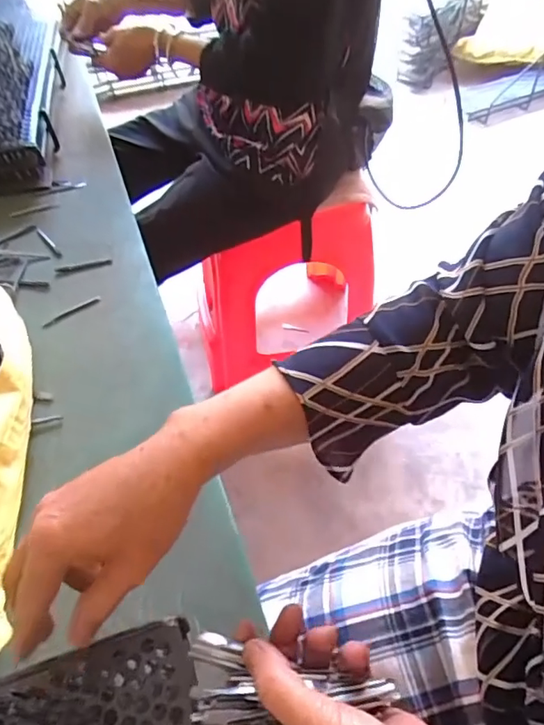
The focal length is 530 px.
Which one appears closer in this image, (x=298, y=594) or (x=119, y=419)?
(x=298, y=594)

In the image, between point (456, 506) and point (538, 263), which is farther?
point (456, 506)

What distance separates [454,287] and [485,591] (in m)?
0.216

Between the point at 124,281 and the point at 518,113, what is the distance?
7.290ft

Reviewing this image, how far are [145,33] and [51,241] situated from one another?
378 mm

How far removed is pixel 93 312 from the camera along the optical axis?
0.600 m

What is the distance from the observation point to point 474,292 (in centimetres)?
30.6

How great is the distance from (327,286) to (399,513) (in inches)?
26.70

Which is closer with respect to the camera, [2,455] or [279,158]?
[2,455]

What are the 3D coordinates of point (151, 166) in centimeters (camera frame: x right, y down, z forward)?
(-24.1, -39.4, 106.0)

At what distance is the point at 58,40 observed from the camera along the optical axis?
0.892 m

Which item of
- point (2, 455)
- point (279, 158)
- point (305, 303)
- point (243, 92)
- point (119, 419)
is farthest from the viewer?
point (305, 303)

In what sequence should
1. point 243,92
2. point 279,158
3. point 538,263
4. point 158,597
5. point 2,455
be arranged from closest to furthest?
point 538,263 < point 158,597 < point 2,455 < point 279,158 < point 243,92

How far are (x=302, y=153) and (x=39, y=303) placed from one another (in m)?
0.446

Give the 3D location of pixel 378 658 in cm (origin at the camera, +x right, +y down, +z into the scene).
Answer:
(8.1, 22.3, 39.6)

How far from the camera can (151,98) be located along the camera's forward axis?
223.4cm

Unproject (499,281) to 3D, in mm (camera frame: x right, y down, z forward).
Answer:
(128, -46, 293)

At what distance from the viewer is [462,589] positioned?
1.314 feet

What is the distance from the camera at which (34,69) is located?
2.854 feet

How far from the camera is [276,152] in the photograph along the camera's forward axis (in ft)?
2.631

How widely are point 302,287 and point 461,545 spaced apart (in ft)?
3.823

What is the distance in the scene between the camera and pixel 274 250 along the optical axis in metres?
0.911

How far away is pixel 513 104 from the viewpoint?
7.118 feet
